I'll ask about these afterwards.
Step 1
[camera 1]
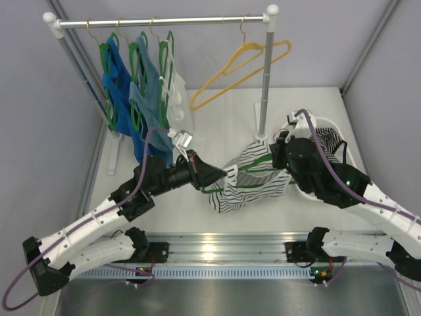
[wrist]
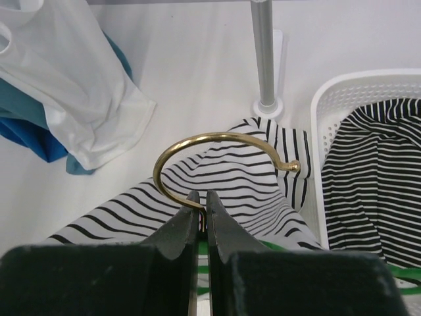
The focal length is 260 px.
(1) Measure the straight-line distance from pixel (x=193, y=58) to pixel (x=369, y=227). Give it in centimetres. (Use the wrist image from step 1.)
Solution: 47.5 cm
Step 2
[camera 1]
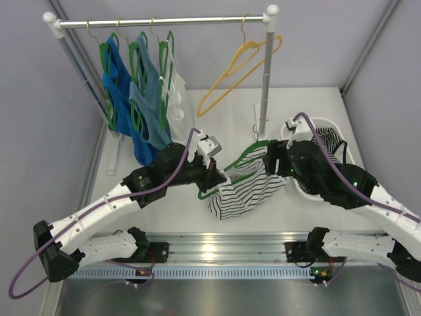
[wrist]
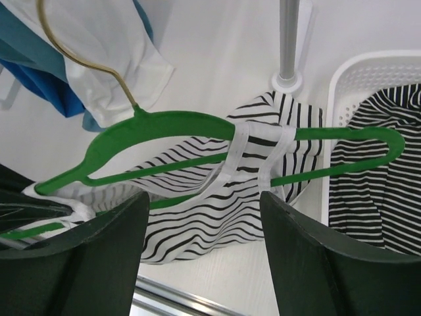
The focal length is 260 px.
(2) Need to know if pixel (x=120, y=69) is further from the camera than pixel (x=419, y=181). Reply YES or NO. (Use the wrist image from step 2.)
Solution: YES
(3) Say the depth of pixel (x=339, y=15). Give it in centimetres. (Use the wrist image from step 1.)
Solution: 55.6 cm
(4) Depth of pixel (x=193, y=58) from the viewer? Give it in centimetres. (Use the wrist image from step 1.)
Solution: 58.2 cm
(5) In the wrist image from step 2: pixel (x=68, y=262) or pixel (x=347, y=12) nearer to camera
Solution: Pixel (x=68, y=262)
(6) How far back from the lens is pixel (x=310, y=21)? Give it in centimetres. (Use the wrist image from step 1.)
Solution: 56.3 cm
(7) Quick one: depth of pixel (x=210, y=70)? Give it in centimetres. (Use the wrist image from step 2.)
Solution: 53.6 cm
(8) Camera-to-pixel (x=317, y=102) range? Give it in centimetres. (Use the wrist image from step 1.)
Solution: 40.2 cm
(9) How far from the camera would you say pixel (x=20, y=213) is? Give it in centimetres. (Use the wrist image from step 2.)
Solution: 22.0 cm
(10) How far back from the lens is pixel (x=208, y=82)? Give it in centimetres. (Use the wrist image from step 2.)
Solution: 52.9 cm
